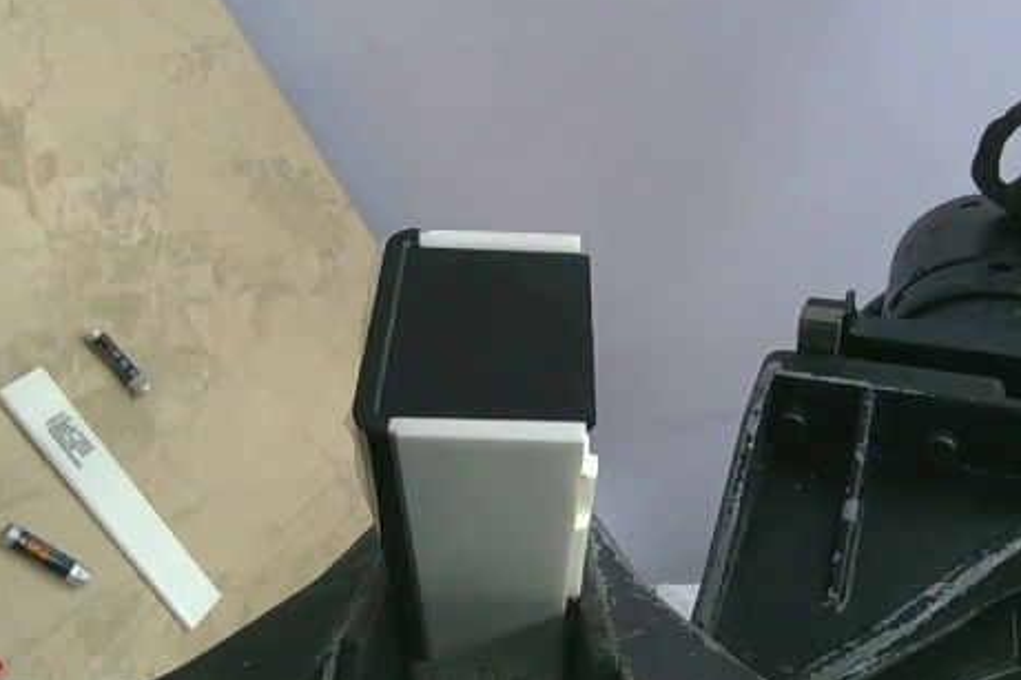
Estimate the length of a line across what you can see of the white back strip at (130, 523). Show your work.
Physical span ≈ 15.1 cm
Edge pixels: (17, 379), (204, 617)
Span in pixels = √((204 - 17)² + (617 - 379)²) = 303 px
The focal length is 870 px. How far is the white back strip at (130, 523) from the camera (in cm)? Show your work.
Depth = focal length × physical span / span in pixels = 870 × 15.1 / 303 = 43.4 cm
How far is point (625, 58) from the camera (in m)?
0.689
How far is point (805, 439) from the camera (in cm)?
18.6
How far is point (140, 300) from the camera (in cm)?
50.1
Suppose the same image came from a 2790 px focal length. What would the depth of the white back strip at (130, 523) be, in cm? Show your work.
Depth = focal length × physical span / span in pixels = 2790 × 15.1 / 303 = 139.0 cm
